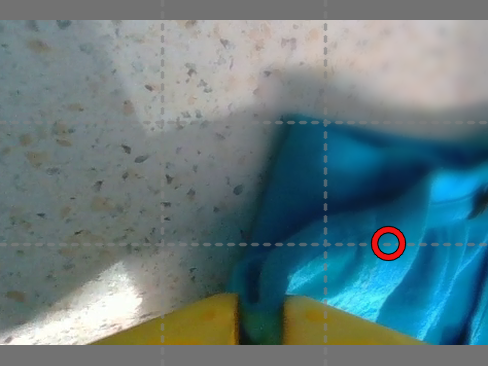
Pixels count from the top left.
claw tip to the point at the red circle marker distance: 1.8 inches
